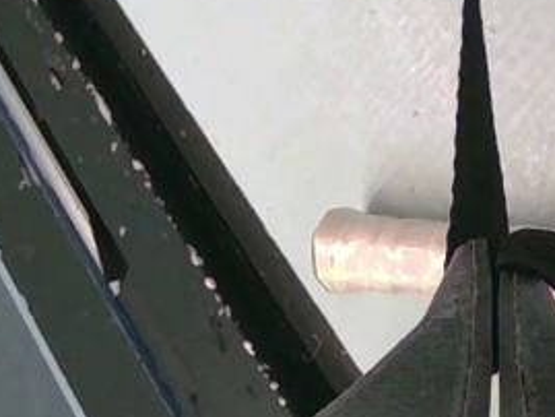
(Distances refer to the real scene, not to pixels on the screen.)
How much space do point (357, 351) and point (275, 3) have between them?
14.0 cm

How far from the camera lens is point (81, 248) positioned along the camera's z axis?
462 mm

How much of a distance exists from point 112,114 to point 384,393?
366 millimetres

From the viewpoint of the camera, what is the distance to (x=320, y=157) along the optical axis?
35.0 centimetres

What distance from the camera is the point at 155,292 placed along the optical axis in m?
0.43

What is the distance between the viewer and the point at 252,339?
38.9 cm

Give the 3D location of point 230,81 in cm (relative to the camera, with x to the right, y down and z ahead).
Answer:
(-1.8, -5.3, 38.2)

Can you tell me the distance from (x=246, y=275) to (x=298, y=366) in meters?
0.04

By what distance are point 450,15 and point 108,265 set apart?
0.22 metres

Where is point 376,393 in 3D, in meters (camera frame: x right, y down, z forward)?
(0.010, 0.018, 0.089)

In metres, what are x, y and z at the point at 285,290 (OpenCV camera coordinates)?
(0.005, 0.033, 0.378)

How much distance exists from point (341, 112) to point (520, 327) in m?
0.24

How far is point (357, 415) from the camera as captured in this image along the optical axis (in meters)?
0.08

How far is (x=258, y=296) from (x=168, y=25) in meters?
0.12

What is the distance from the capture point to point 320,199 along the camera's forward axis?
353 millimetres

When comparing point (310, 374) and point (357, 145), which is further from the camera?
point (310, 374)

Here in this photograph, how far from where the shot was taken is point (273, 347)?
388 mm

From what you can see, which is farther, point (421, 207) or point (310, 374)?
point (310, 374)

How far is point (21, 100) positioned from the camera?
0.49 m

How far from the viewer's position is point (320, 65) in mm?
344
